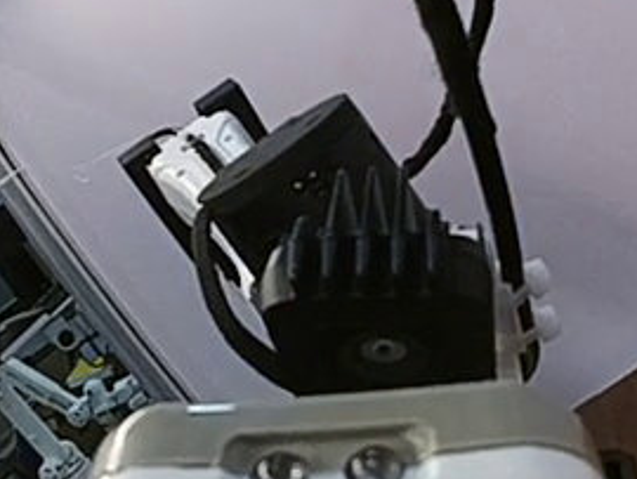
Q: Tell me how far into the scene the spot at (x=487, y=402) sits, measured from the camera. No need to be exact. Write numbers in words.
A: seventy-two millimetres
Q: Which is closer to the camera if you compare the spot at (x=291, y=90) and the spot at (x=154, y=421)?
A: the spot at (x=154, y=421)
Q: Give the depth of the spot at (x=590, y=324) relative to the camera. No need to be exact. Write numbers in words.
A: eight hundred seven millimetres
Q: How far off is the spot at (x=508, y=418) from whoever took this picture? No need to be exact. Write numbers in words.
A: seventy millimetres
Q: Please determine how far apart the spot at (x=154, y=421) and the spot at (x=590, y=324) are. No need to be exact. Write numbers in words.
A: seven hundred ninety-three millimetres
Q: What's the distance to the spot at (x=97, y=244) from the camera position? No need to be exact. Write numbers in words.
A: eight hundred forty-two millimetres
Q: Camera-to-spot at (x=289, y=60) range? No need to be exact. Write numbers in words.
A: seven hundred seventy-two millimetres
